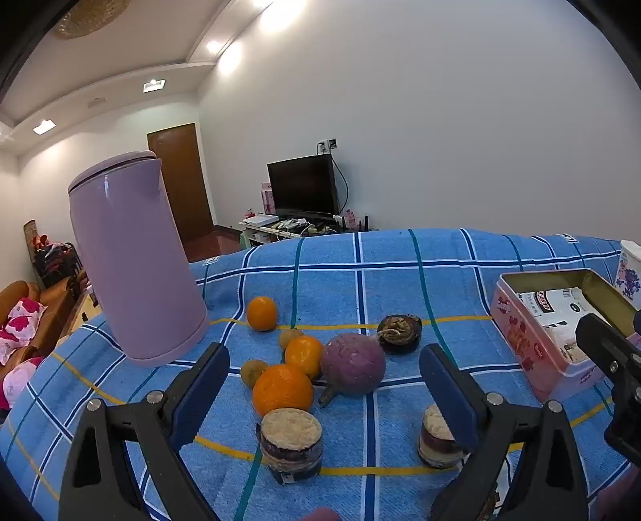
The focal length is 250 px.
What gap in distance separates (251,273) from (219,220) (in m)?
4.216

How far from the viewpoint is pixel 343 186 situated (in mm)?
1732

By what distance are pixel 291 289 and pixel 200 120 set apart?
4.607m

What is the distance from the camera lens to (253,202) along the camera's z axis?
2.862 meters

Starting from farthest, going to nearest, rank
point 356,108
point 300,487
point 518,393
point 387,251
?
point 356,108 > point 387,251 > point 518,393 > point 300,487

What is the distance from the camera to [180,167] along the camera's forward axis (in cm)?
347.0

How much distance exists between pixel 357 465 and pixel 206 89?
14.915 feet

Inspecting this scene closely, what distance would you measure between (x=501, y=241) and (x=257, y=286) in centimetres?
34.8

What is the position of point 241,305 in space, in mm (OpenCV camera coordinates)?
(-107, 38, 311)

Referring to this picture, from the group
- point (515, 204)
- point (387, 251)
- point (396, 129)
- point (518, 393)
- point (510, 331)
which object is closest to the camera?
point (518, 393)

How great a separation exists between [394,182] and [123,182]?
149.1 centimetres

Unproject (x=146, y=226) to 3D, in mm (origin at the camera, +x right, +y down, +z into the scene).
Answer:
(-176, -50, 196)

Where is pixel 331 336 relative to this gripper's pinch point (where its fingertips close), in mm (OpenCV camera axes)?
(9, 28, 121)

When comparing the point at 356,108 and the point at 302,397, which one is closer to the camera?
the point at 302,397

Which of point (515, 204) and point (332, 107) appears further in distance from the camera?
point (332, 107)

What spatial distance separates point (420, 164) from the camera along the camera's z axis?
4.071 feet

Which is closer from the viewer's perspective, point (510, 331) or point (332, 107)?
point (510, 331)

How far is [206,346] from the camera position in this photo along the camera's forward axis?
0.254m

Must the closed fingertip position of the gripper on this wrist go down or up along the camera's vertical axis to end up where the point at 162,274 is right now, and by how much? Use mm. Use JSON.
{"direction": "up", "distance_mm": 37}

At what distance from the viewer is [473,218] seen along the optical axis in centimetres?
113.2

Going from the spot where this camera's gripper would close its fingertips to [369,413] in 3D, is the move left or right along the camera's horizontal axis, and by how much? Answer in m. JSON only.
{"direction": "right", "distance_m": 0.035}

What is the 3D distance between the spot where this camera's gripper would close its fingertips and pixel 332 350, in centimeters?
5.1

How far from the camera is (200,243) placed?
3.665 m

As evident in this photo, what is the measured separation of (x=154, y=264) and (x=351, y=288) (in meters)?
0.224

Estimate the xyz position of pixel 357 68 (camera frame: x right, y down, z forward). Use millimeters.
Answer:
(228, -1378, 1191)

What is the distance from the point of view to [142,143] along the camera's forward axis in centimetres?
284.6

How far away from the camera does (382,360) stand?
17.3 centimetres
